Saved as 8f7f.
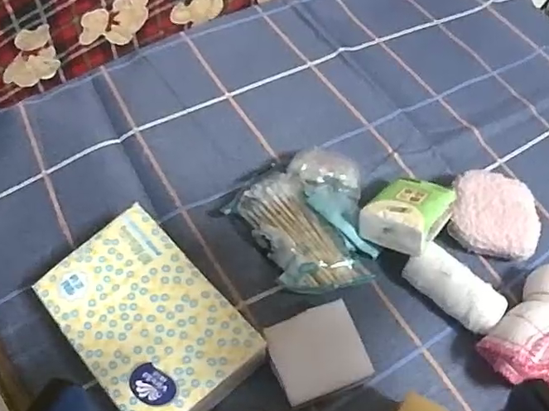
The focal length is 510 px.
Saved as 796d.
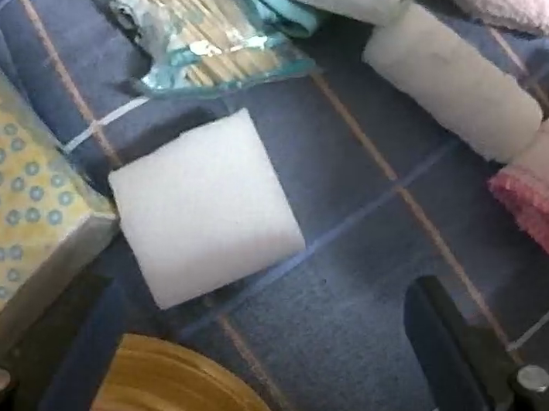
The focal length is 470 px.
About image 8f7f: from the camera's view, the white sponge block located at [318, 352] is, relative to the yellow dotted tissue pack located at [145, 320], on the right.
